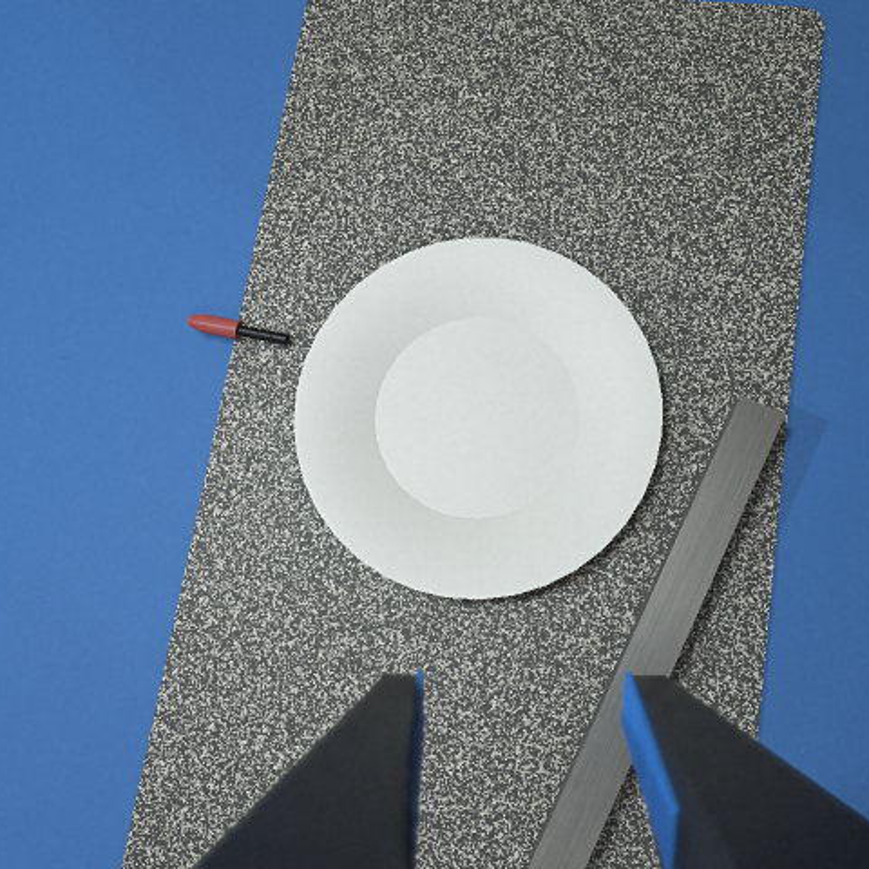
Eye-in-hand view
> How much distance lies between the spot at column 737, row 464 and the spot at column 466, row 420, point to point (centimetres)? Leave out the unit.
14.0
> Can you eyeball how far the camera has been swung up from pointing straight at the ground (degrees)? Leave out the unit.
14
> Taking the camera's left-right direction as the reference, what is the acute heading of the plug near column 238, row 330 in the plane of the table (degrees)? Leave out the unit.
14
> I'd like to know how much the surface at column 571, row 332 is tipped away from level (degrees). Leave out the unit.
20
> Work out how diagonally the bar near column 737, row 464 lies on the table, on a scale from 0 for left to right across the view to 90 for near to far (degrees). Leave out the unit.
63
